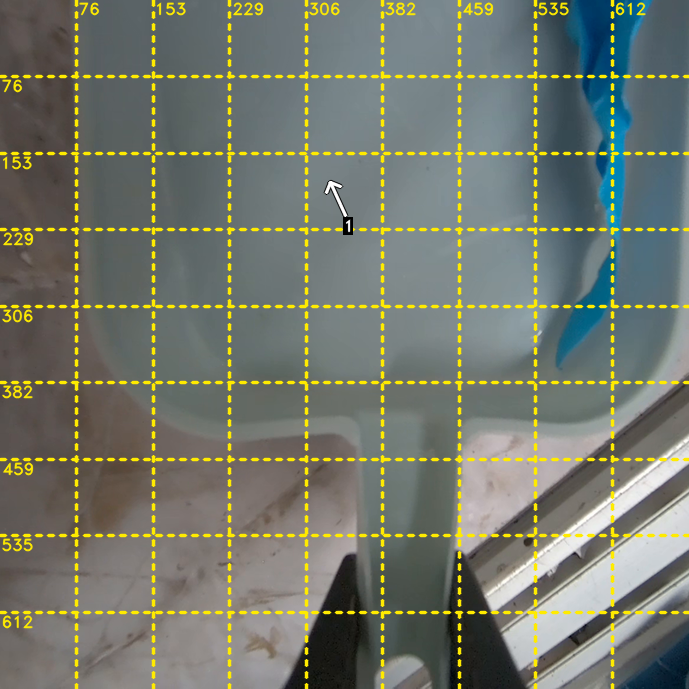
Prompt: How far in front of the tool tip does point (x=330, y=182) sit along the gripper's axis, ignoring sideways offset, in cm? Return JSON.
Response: {"value_cm": 4.7}

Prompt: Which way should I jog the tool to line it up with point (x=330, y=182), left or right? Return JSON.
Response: {"value": "left"}

